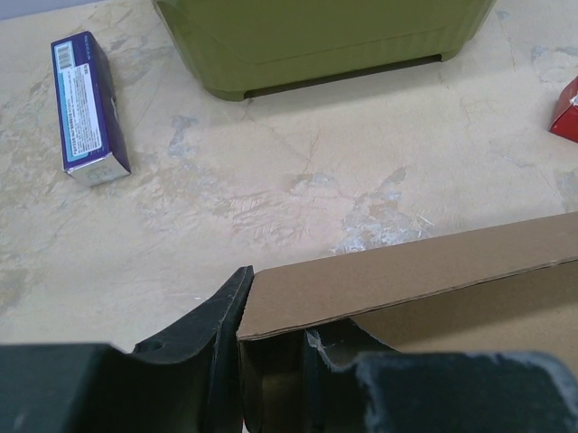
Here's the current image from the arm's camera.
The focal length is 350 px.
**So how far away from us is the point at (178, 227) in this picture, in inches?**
The depth is 13.8 in.

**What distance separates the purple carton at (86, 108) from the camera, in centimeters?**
36.5 cm, roughly.

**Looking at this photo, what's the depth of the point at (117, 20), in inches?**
Depth: 18.7 in.

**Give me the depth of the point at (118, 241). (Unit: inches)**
I'd estimate 13.7 in.

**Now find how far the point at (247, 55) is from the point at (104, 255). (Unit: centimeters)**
I'd say 23.9 cm.

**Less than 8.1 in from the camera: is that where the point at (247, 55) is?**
No

